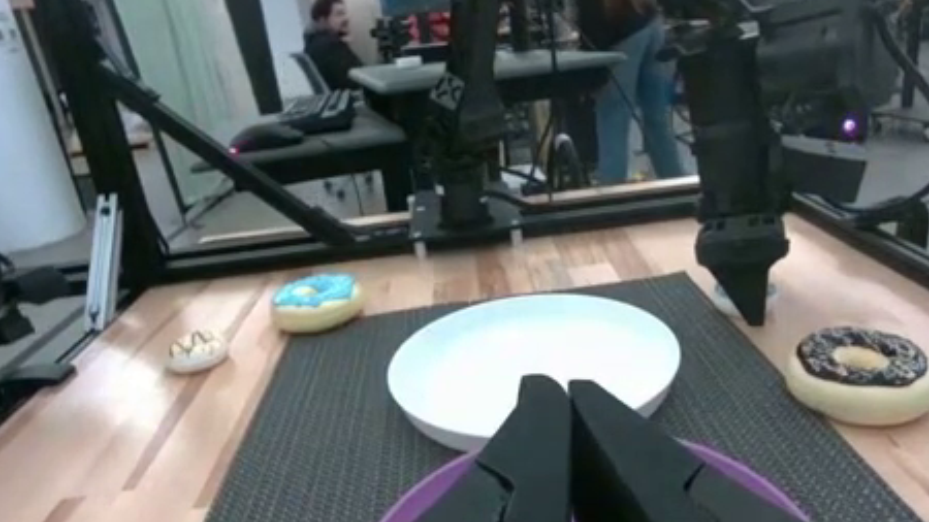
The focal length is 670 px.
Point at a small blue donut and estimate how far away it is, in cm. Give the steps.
Pixel: (323, 287)
Edges: (279, 290), (354, 290)
Size in the image = 354 − 279 = 75 px
True size ≈ 6.8 cm
Distance = focal length × true size ÷ size in the image = 670 × 6.8 ÷ 75 = 60.7 cm
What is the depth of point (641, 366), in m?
0.451
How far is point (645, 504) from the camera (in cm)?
6.6
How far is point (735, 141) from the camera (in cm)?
46.5
